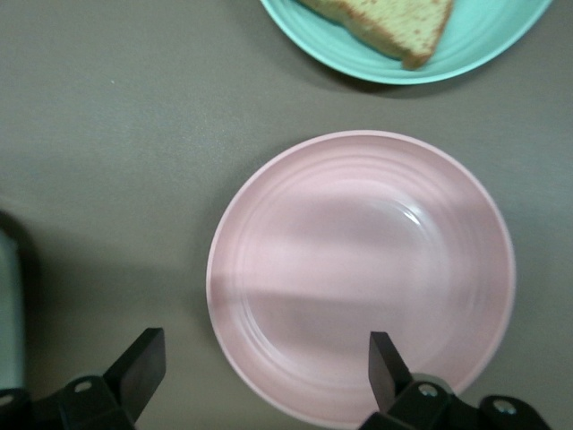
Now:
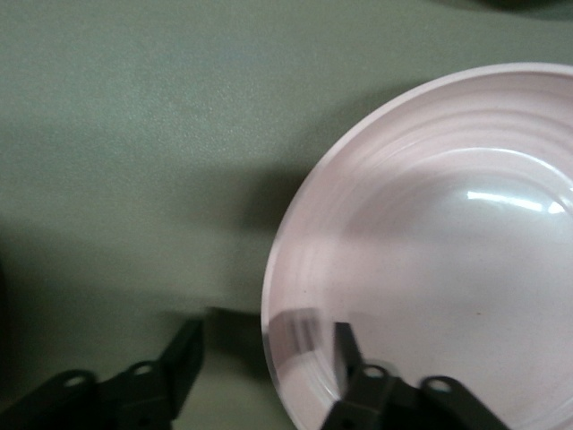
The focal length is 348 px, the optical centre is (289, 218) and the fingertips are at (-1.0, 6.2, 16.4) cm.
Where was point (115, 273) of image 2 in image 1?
[115, 261]
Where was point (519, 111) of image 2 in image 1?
[374, 156]
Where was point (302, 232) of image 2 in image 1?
[233, 233]
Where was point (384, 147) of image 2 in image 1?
[287, 179]
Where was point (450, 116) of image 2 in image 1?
[330, 159]
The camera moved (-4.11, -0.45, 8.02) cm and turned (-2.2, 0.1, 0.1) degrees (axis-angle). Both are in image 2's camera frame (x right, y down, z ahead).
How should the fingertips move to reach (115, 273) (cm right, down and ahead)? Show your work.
Same point in image 1: (115, 261)
Lens distortion: small
With the camera's turn undone = (115, 261) rotated by (2.2, -0.1, -0.1) degrees = (115, 248)
Shift in y = 248 − 273 = -25 px
Pixels from centre = 248 − 218 = 30 px
Depth = (focal length × move down − pixels from centre × move ahead) / shift = (348 × (-0.45) − 30 × 8.02) / (-25) = (-156.6 − 240.6) / (-25) = -397.2 / (-25) = 15.9 cm
Right of the camera = (x − centre x) × depth / focal length = (115 − 289) × 15.9 / 348 = -8.0 cm
Down from the camera = (y − centre y) × depth / focal length = (273 − 218) × 15.9 / 348 = 2.5 cm
From the fingertips = (right, down, depth) − fingertips = (-8.0, 2.5, 15.9) − (-1.0, 6.2, 16.4) = (-7.0, -3.7, -0.5) cm
Between the fingers? no
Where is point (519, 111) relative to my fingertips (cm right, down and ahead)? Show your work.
Same point in image 1: (374, 156)
Lens distortion: small
With the camera's turn undone = (374, 156) rotated by (2.2, -0.1, -0.1) degrees = (374, 142)
Shift in x = 374 − 519 = -145 px
Pixels from centre = 374 − 289 = 85 px
Depth = (focal length × move right − pixels from centre × move ahead) / shift = (348 × (-4.11) − 85 × 8.02) / (-145) = (-1430.28 − 681.7) / (-145) = -2111.98 / (-145) = 14.6 cm
Right of the camera ≈ 9.8 cm
Down from the camera ≈ -4.6 cm
From the fingertips = (right, down, depth) − fingertips = (9.8, -4.6, 14.6) − (-1.0, 6.2, 16.4) = (10.8, -10.8, -1.8) cm
Between the fingers? no
